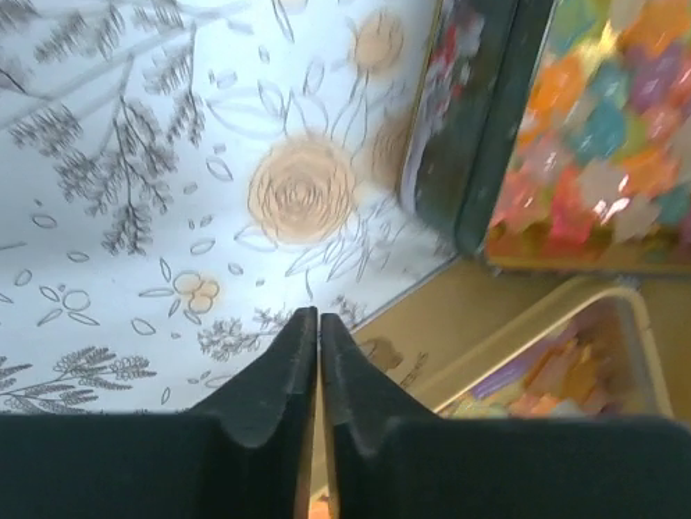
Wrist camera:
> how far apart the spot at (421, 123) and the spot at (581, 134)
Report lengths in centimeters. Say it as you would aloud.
Seven centimetres.
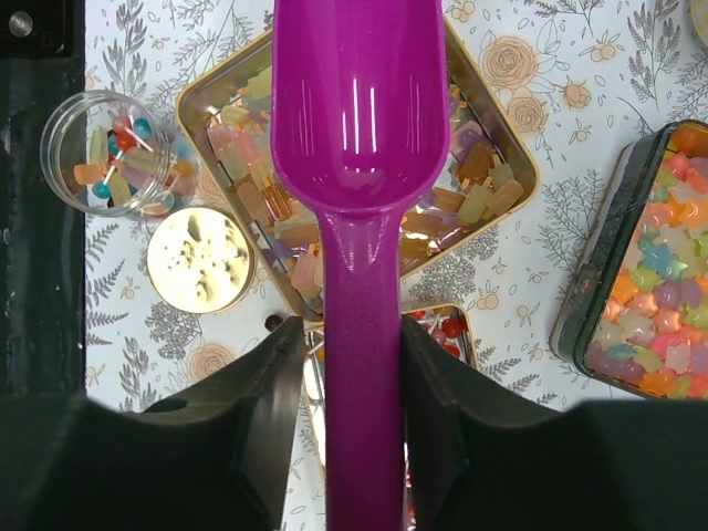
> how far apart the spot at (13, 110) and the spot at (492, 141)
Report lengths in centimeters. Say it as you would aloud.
Thirty-eight centimetres.
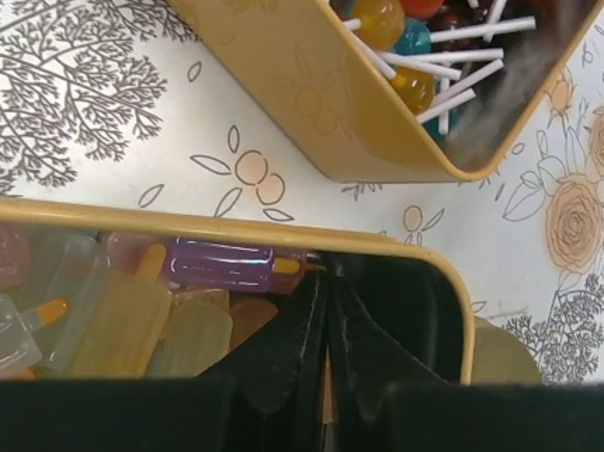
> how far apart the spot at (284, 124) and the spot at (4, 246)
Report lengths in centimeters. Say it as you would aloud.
Seven centimetres.
